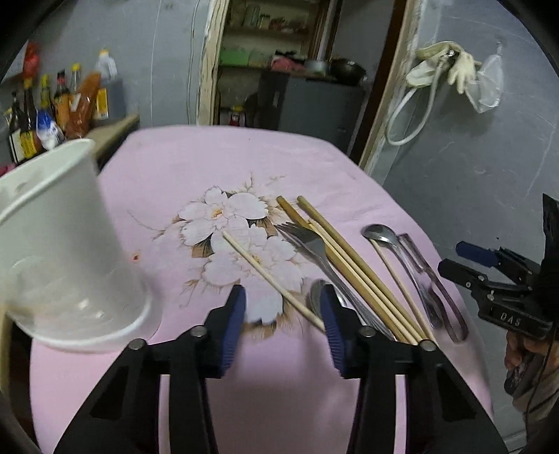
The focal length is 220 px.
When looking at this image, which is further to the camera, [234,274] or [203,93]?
[203,93]

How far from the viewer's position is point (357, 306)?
0.174 meters

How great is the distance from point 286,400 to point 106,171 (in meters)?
0.376

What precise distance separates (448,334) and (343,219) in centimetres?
18.9

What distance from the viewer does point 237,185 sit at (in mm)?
268

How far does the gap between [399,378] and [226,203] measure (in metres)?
0.247

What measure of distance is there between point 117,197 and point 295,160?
0.286 meters

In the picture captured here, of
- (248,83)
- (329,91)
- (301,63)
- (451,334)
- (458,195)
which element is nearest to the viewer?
(451,334)

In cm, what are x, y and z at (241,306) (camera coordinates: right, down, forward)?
(-2.2, 4.0, 11.6)

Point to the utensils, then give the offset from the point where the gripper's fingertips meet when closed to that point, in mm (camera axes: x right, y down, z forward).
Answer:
(349, 262), offset (69, -8, 76)

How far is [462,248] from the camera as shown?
0.186 m

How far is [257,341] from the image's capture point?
0.138 m

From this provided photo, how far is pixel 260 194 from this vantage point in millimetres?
263

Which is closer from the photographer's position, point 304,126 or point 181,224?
point 181,224

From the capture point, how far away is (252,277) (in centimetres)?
17.6

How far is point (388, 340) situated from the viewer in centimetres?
7.2

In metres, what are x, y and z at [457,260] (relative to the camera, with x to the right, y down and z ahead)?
(0.641, 0.090, 0.580)

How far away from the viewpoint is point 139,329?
0.111 meters
